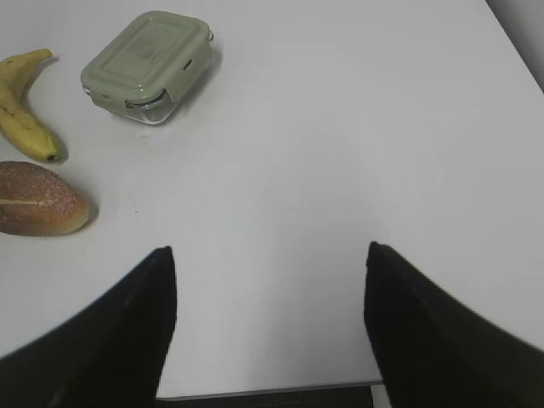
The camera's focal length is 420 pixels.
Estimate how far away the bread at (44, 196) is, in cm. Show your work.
Actual size ≈ 5.9 cm
Edge pixels: (44, 168), (44, 235)
Size in pixels = 235 − 168 = 67 px
Distance = focal length × actual size / size in pixels = 420 × 5.9 / 67 = 37.0 cm
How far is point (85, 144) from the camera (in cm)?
46.0
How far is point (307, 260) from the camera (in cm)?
35.3
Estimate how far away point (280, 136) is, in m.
0.436
